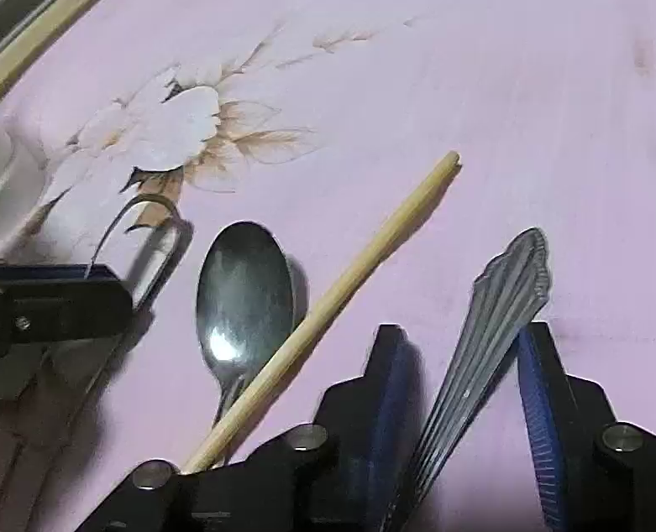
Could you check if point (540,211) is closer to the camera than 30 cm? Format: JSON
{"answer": true}
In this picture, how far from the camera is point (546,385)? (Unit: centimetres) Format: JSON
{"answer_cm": 9.3}
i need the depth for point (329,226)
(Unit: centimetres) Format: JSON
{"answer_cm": 16.4}
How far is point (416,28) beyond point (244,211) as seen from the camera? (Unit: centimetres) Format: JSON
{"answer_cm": 2.9}
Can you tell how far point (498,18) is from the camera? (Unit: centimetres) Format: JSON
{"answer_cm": 19.8}
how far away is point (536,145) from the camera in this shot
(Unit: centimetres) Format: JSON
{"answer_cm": 15.4}
